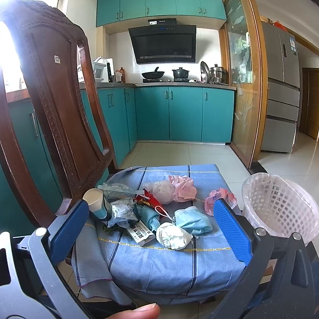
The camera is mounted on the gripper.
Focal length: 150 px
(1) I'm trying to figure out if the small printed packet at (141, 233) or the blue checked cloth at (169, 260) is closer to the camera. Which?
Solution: The blue checked cloth.
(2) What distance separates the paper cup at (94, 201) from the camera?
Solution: About 0.298 m.
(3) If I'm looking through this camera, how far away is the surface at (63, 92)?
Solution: About 0.285 m.
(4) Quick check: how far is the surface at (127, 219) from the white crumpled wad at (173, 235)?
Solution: About 0.098 m.
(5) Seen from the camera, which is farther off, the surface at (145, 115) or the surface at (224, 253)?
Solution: The surface at (145, 115).
